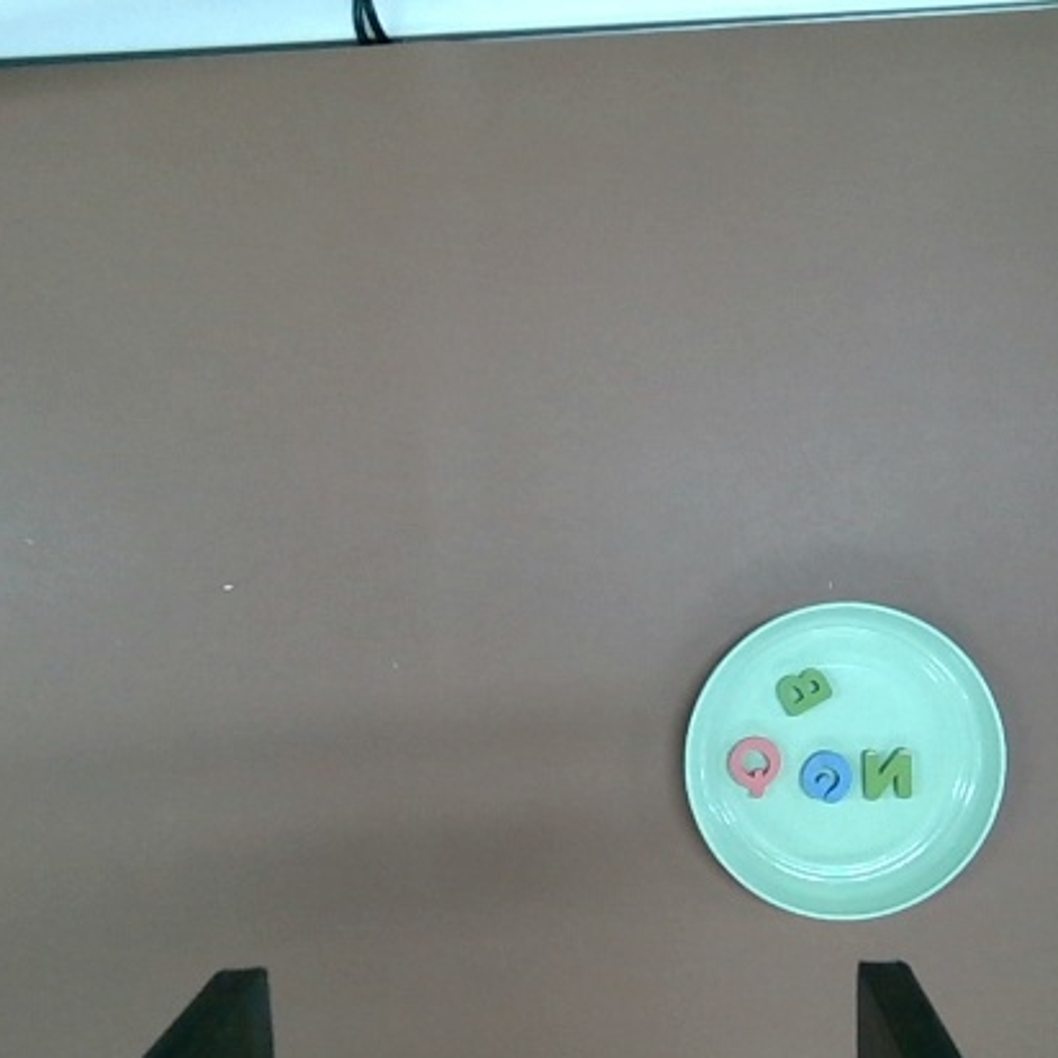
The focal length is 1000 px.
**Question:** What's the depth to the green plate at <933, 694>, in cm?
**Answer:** 62.5 cm.

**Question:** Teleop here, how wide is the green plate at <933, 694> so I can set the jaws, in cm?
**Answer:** 19.8 cm.

